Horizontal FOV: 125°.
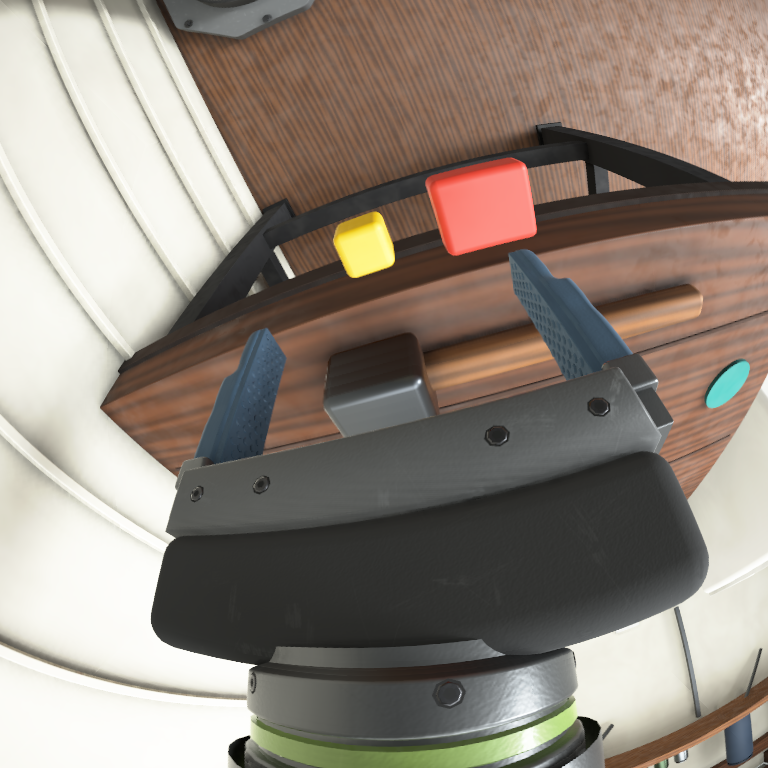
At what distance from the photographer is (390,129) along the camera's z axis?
2.480 ft

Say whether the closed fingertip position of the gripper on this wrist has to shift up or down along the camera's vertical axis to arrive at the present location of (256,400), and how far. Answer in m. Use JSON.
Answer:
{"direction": "down", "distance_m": 0.040}

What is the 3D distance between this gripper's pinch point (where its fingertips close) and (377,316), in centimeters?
11.2

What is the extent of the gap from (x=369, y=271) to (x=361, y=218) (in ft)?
0.109

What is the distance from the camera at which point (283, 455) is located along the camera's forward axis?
0.077 m

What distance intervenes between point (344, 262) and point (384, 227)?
3.1 cm

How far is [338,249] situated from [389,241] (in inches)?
1.20

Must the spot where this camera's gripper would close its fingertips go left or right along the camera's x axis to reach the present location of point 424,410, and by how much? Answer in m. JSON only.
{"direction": "right", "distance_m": 0.027}

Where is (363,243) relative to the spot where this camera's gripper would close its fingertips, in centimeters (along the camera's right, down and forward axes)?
(-1.3, -4.5, 3.6)

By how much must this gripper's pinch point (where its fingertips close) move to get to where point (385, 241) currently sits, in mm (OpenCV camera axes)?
(-1, -46, 37)

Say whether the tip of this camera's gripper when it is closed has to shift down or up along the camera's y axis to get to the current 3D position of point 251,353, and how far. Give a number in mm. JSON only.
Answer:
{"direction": "down", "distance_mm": 21}

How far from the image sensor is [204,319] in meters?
0.346

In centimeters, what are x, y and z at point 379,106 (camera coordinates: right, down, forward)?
(-1.2, -71.1, 71.0)

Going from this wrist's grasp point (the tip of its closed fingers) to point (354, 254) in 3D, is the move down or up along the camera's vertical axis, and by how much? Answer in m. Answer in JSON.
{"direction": "up", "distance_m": 0.040}

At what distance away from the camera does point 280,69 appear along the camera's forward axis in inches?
24.28

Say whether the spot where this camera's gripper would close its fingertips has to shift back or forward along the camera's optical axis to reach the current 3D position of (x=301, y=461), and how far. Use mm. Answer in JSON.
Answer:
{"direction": "back", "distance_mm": 77}

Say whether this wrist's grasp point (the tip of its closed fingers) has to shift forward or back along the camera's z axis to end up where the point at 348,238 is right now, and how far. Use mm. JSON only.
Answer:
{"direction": "forward", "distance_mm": 34}

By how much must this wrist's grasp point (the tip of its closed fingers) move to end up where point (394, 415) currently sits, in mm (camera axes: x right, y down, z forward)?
(6, 56, 98)

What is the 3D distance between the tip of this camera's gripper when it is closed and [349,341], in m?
0.130

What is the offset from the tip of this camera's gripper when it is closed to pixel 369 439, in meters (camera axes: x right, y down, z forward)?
(-0.005, 0.045, -0.079)
